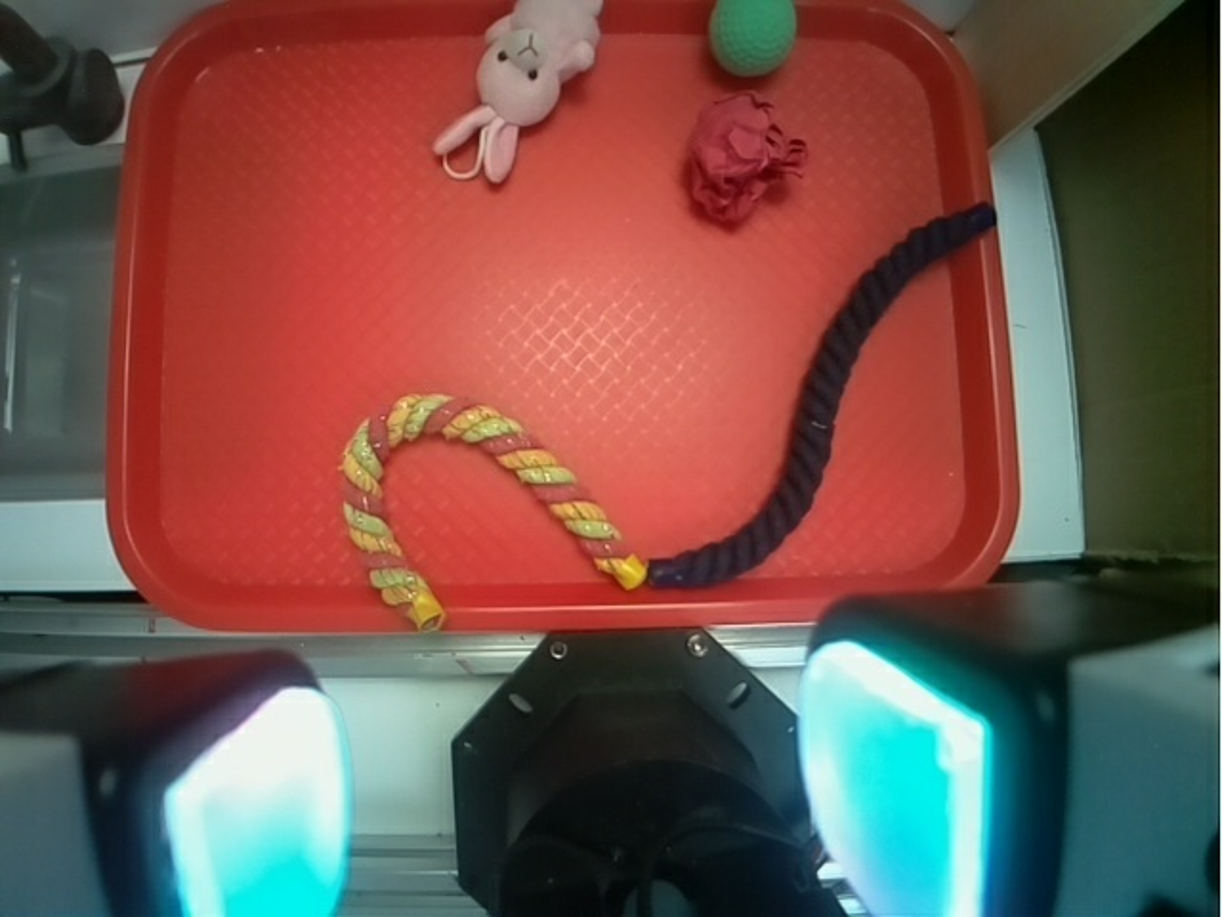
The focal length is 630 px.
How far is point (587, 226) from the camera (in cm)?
28.4
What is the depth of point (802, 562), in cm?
28.0
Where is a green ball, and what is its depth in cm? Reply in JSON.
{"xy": [751, 33], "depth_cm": 26.5}
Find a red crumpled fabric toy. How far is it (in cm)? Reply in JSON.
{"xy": [739, 157], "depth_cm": 24.6}
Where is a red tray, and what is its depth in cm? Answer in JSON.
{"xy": [287, 287], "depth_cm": 27.9}
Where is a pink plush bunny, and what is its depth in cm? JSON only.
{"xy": [520, 75], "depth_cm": 26.1}
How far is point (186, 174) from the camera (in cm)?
28.1
